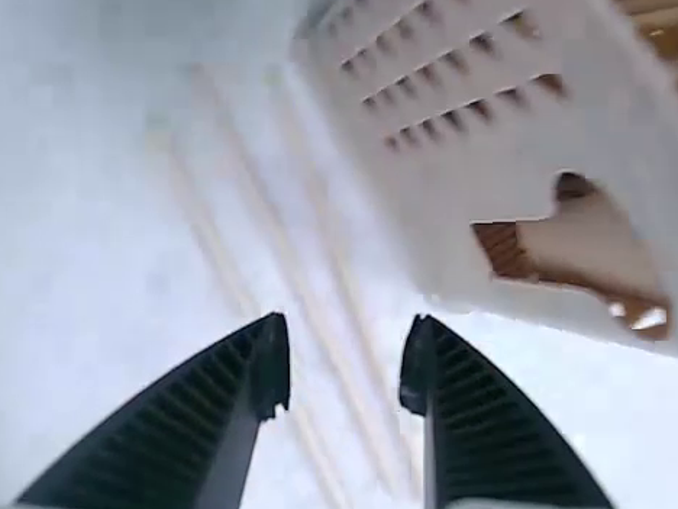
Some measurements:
Input: How far away does the loose chopsticks at (284, 248) sit from the point where this was shot?
[A] 15.0 cm
[B] 7.9 cm
[C] 4.1 cm
[D] 28.8 cm
Output: D
Input: Let me know the depth of the basket at (481, 138).
[A] 20.4 cm
[B] 43.0 cm
Output: A
Input: What is the distance between the camera and the spot at pixel (164, 364)?
[A] 27.1 cm
[B] 41.0 cm
Output: A
Input: What distance is the spot at pixel (299, 398) from the camera at?
[A] 62.9 cm
[B] 135.6 cm
[C] 29.2 cm
Output: C
Input: What's the camera depth reading for the spot at pixel (284, 447)?
[A] 83.7 cm
[B] 17.1 cm
[C] 29.0 cm
[D] 49.3 cm
Output: C
